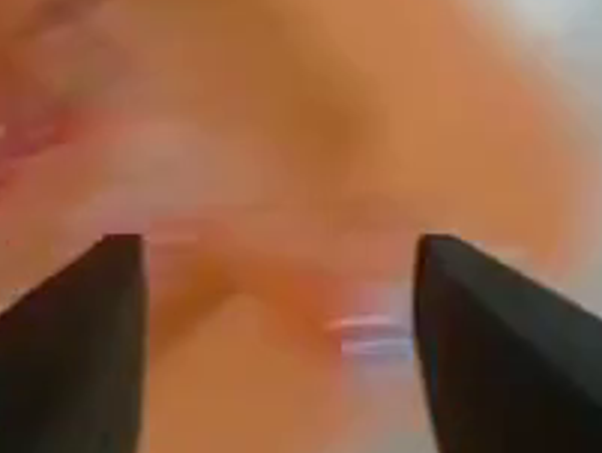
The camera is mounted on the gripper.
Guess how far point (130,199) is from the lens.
Approx. 20.4 centimeters.
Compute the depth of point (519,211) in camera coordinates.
Approx. 22.7 centimeters.
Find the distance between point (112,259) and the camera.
Approx. 9.7 centimeters.
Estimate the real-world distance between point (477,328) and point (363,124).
Approx. 12.9 centimeters.
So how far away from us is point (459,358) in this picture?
Approx. 9.4 centimeters.
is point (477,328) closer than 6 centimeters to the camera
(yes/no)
No.
